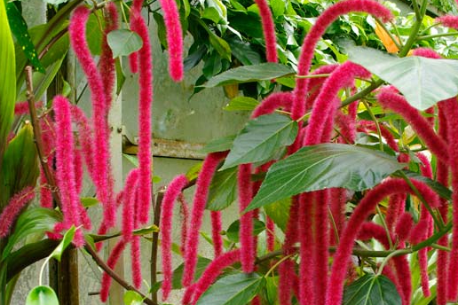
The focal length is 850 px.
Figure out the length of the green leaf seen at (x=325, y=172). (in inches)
6.9 in.

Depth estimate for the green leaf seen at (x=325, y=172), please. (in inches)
42.6 in.

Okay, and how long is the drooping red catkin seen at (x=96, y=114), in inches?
12.0 in.

